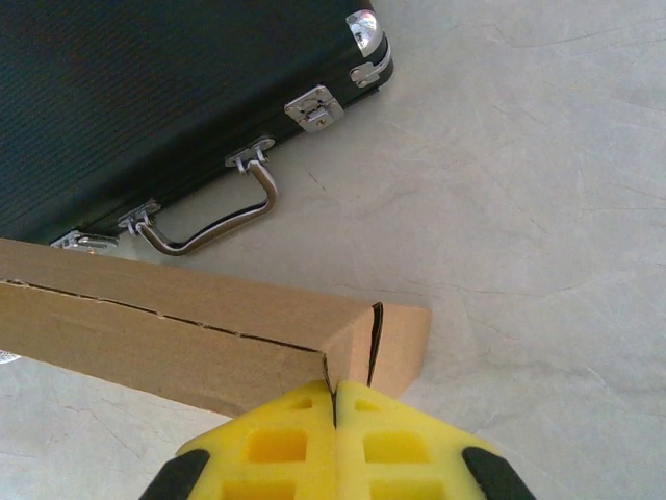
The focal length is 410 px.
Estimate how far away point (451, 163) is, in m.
0.247
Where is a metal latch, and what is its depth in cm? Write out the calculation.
Position in the image: (315, 109)
Endpoints: (297, 121), (334, 99)
Apparent size = √((334 - 297)² + (121 - 99)²) = 43 px
Physical size ≈ 2.6 cm
Depth = focal length · physical size / apparent size = 410 · 2.6 / 43 = 24.8 cm
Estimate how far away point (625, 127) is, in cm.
21.8
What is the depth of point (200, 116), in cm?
23.0
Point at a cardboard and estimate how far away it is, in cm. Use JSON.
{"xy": [223, 344], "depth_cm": 11.2}
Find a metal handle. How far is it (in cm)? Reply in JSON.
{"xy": [144, 224], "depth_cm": 28.3}
